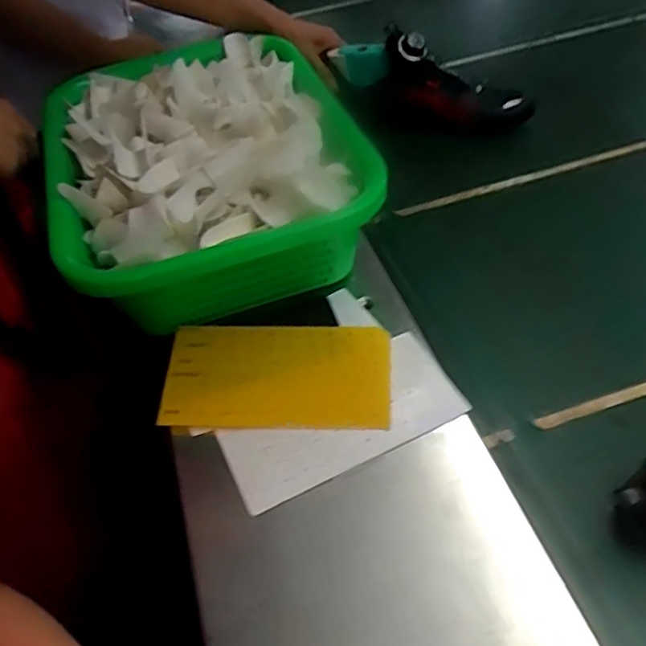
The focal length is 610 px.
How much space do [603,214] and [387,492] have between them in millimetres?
411

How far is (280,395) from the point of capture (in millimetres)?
512

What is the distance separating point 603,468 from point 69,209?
1.662ft

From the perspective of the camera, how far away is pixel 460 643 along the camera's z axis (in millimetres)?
386

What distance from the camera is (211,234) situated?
520 millimetres

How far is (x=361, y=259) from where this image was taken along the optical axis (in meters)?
0.607

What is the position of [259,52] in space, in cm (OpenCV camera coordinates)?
(-7.8, -33.1, 74.5)

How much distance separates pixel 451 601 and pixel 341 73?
2.320 feet

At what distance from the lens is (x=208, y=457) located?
1.602 feet

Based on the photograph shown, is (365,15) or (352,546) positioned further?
(365,15)

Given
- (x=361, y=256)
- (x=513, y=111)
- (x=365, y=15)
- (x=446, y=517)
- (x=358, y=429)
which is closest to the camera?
(x=446, y=517)

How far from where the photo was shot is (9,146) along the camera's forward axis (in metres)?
0.493

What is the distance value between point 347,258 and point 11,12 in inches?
22.77

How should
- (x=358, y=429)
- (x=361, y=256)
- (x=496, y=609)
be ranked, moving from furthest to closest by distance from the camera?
(x=361, y=256) → (x=358, y=429) → (x=496, y=609)

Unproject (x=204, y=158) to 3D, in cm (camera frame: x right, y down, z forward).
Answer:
(-11.0, -15.3, 56.6)

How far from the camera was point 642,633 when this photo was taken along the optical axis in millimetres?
417

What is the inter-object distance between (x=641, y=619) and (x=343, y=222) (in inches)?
14.34

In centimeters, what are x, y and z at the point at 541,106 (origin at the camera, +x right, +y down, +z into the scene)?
(28.2, -27.9, 78.2)

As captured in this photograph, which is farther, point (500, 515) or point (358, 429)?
point (358, 429)

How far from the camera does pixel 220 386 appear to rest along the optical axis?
0.517 meters

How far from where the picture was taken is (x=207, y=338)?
0.548 metres

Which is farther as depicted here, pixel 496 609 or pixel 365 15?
pixel 365 15

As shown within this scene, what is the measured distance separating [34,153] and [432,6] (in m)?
1.064
